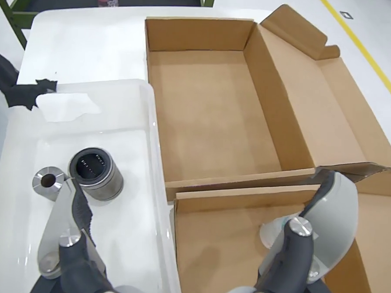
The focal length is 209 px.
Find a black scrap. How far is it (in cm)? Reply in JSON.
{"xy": [24, 94], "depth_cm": 25.0}
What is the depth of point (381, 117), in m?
1.30
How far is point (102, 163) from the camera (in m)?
0.27
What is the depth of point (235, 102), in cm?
39.0
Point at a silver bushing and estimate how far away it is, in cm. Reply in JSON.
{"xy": [49, 181], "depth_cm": 26.3}
